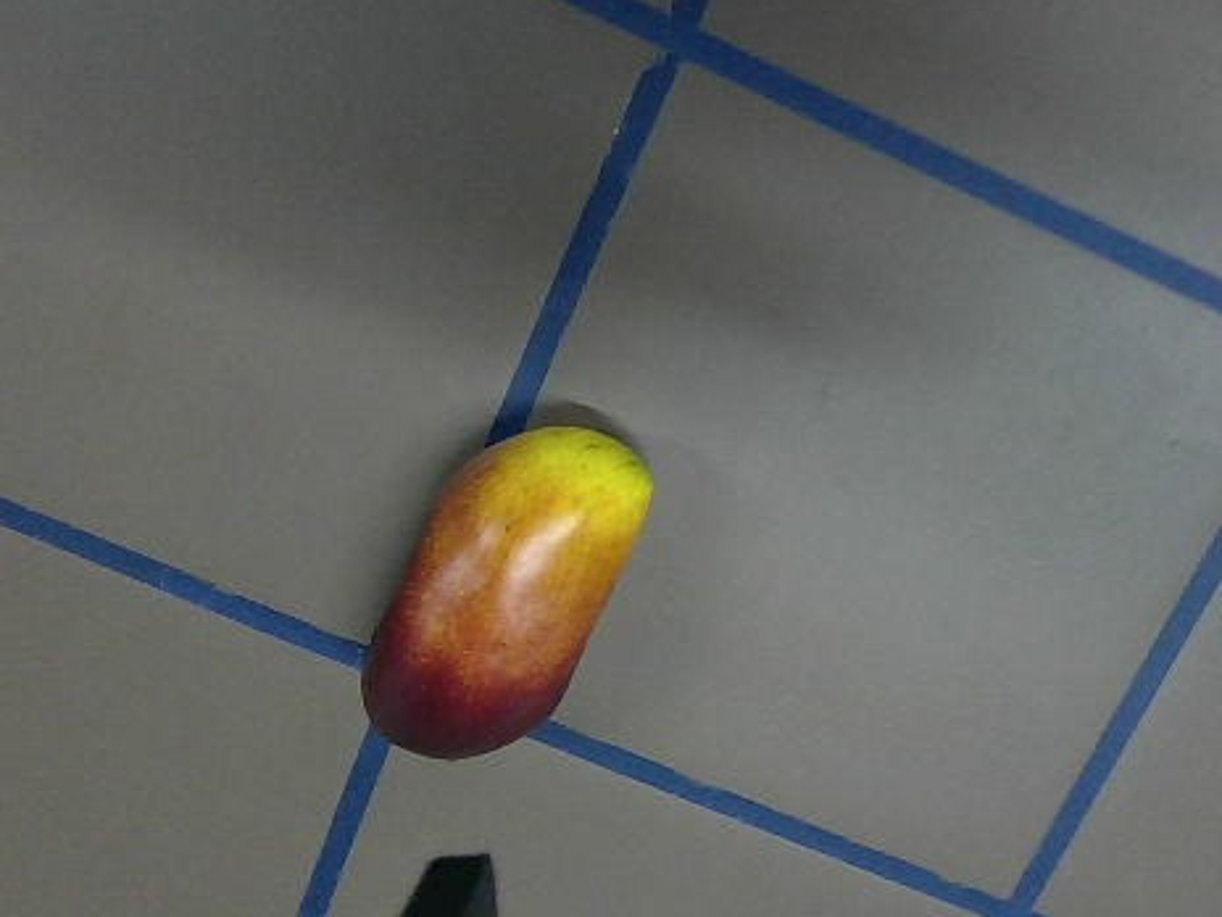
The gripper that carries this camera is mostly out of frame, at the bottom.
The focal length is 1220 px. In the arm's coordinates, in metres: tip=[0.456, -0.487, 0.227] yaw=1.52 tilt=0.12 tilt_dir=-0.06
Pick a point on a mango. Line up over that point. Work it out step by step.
Mango: at (533, 530)
Where the gripper would land: (809, 450)
Error right in the picture ≈ -0.081 m
Error up in the picture ≈ -0.014 m
Picture right, in the arm's axes = (cos(yaw), sin(yaw)) = (cos(1.52), sin(1.52)) = (0.051, 0.999)
Picture up, in the arm's axes = (-sin(yaw), cos(yaw)) = (-0.999, 0.051)
Move = error right · picture right + error up · picture up = -0.081 · (0.051, 0.999) + (-0.014) · (-0.999, 0.051) = (0.010, -0.082) m
Target = tip + move = (0.456, -0.487) + (0.010, -0.082) = (0.466, -0.569) m
Distance to move = √(0.010² + (-0.082)²) = 0.083 m
Lined up to begin with (within 0.02 m)? 0.083 ≥ 0.02, so no
